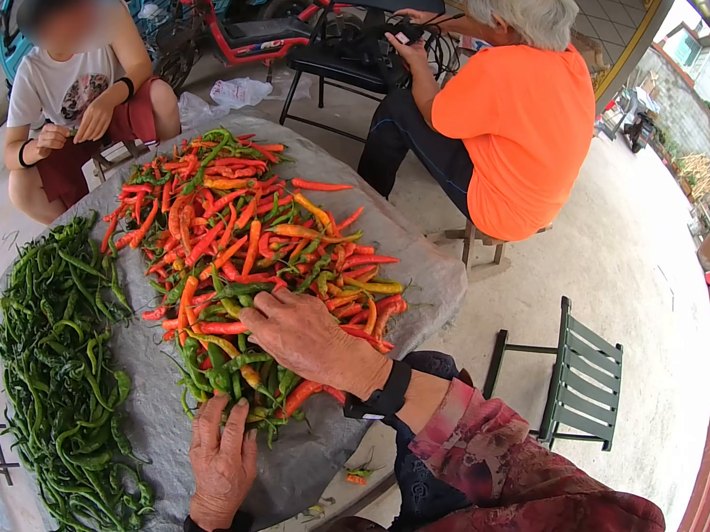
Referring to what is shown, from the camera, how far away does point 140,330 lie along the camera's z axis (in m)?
0.378

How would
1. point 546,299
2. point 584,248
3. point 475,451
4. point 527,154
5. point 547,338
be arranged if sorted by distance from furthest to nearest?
point 584,248 → point 546,299 → point 547,338 → point 527,154 → point 475,451

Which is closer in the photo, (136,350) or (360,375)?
(360,375)

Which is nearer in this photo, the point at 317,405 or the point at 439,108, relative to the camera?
the point at 317,405

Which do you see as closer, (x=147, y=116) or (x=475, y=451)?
(x=475, y=451)

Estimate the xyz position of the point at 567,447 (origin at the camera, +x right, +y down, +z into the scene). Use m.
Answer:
(0.837, 0.701, 0.764)

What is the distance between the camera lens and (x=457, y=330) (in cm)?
93.4

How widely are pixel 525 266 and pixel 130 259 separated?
1.395 m

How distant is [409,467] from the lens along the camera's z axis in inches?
14.04

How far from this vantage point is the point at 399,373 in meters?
0.289

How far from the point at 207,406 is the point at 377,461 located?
604 mm

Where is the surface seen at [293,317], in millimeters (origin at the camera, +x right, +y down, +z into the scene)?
(-59, 50, 281)

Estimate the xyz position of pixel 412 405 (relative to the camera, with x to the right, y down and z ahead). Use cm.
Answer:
(6.0, 14.6, 28.1)

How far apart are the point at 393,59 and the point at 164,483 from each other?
4.020ft

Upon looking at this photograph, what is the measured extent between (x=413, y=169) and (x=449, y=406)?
1143mm

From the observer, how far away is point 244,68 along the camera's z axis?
1.391 m

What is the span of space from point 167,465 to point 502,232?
2.778ft

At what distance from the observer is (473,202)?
699 mm

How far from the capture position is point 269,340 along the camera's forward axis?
0.272m

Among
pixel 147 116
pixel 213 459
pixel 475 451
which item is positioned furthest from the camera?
pixel 147 116

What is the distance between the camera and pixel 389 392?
0.898ft

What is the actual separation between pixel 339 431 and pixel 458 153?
0.668m

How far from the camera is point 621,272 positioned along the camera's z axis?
1434 mm
